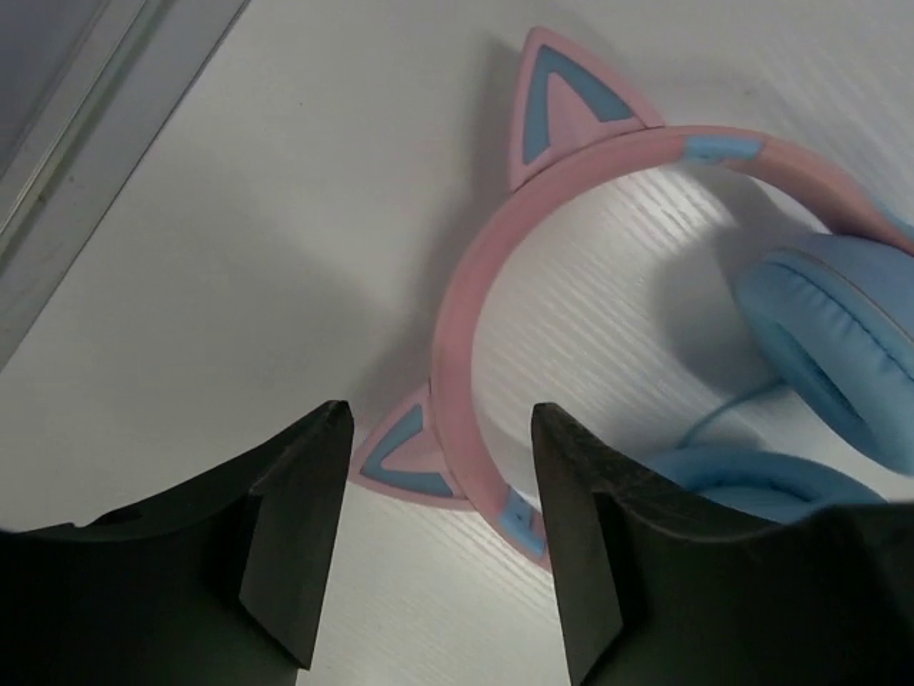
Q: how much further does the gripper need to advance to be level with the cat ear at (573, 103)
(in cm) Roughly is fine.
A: About 9 cm
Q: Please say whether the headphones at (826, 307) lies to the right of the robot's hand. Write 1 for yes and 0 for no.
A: 1
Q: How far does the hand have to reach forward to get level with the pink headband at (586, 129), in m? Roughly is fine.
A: About 0.08 m
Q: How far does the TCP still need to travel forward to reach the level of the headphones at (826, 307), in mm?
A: About 29 mm
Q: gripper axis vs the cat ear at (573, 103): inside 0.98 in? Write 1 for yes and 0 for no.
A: 0
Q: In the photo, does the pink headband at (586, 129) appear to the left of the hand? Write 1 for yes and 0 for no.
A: 0
